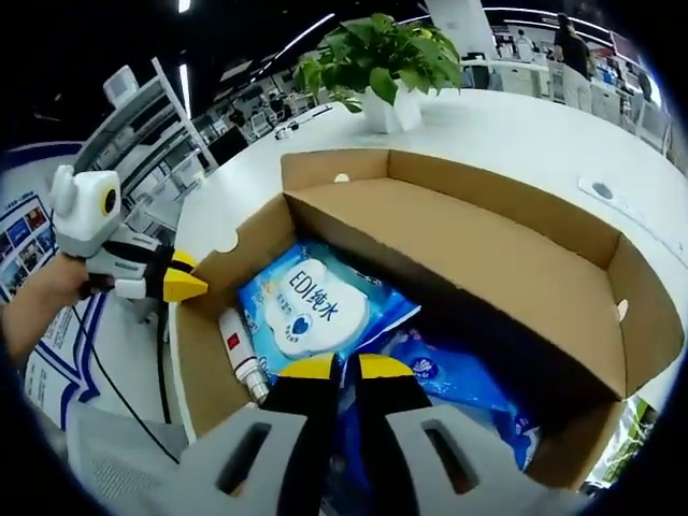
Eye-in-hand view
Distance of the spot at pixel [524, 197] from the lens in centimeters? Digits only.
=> 15.5
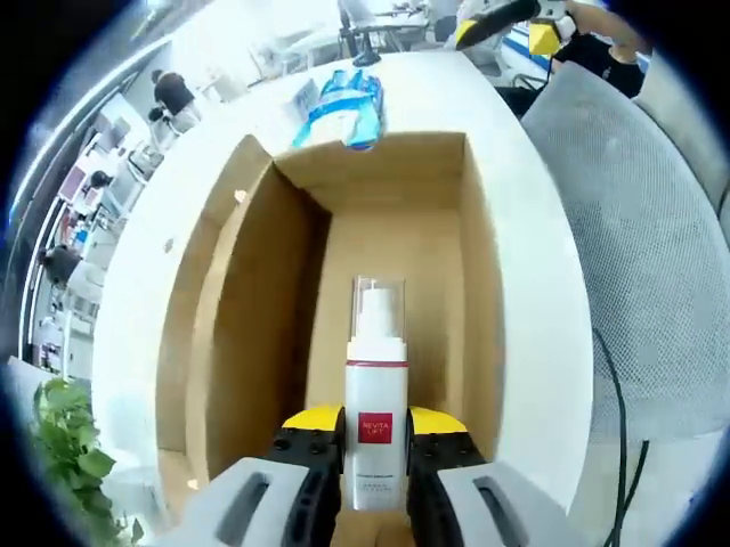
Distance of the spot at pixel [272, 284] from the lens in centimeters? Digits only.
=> 17.2
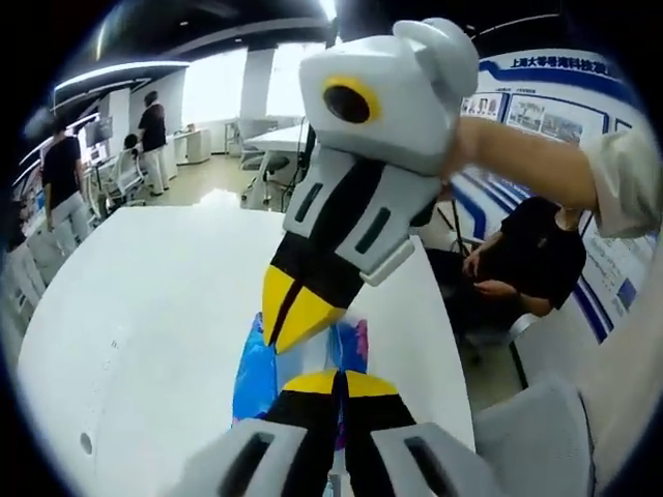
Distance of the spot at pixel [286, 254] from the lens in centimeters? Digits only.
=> 11.5
